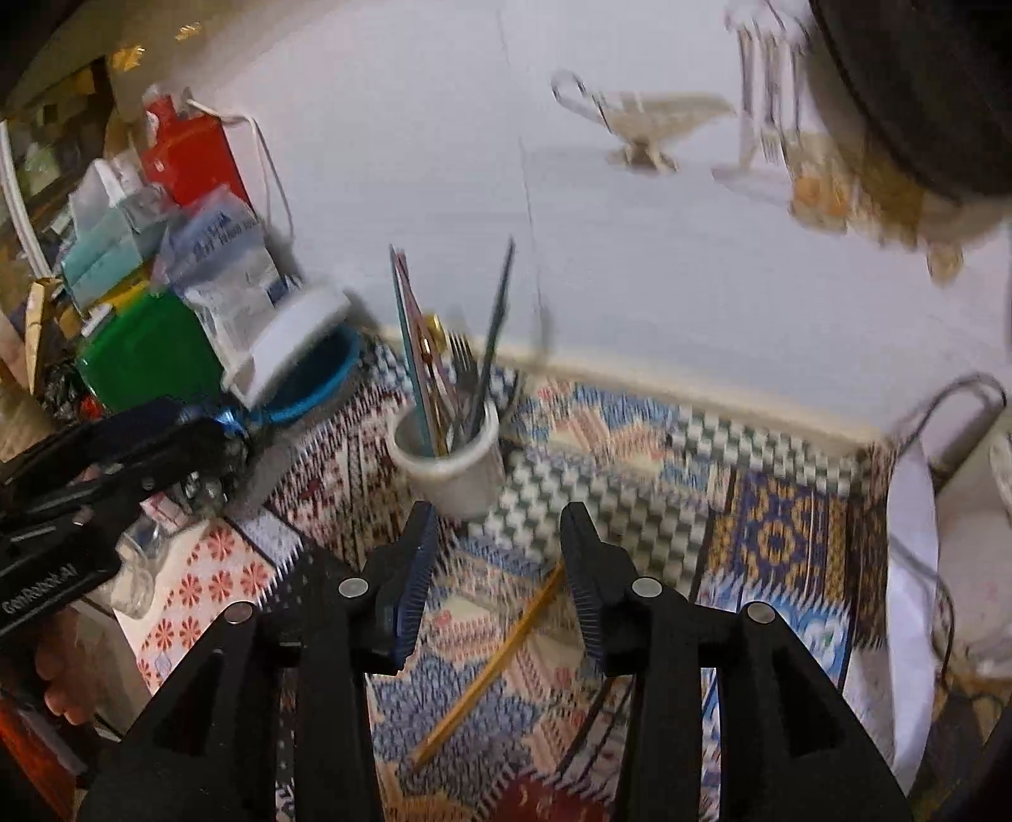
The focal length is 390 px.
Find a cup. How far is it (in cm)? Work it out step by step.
Pixel: (465, 480)
Endpoints: (394, 464), (501, 458)
Size in pixels = sqrt((501 - 394)^2 + (464 - 458)^2) = 107 px
Real size: about 8.7 cm
Distance from the camera = focal length * real size / size in pixels = 390 * 8.7 / 107 = 31.7 cm
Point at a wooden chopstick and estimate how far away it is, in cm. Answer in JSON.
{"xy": [522, 629], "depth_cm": 27.6}
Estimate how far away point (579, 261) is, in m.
0.324
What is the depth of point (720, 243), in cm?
25.0
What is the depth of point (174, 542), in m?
0.361
